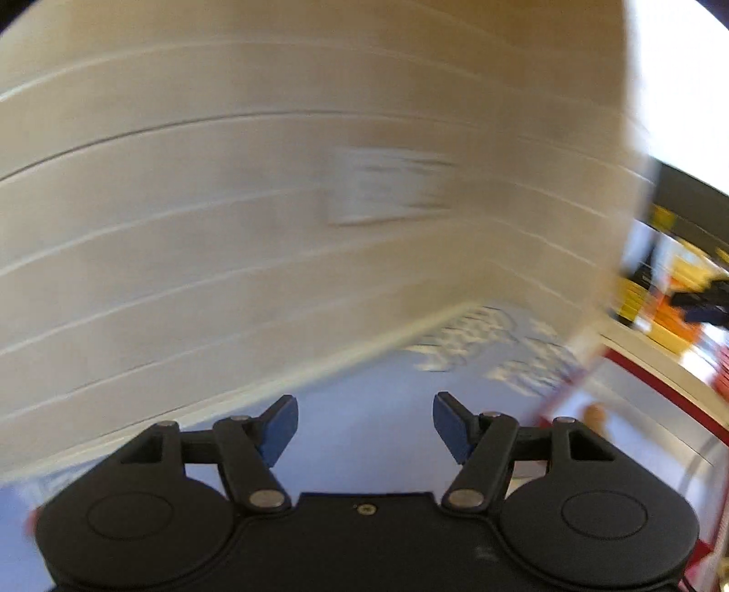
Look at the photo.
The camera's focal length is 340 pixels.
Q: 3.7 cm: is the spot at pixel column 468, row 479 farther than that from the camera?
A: yes
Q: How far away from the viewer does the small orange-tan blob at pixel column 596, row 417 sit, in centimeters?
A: approximately 36.4 cm
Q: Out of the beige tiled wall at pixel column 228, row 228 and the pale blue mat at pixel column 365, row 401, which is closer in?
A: the beige tiled wall
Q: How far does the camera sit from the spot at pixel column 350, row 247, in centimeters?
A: approximately 39.4 cm
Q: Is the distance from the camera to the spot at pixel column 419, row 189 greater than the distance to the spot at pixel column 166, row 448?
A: yes
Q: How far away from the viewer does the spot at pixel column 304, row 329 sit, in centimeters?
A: approximately 41.3 cm
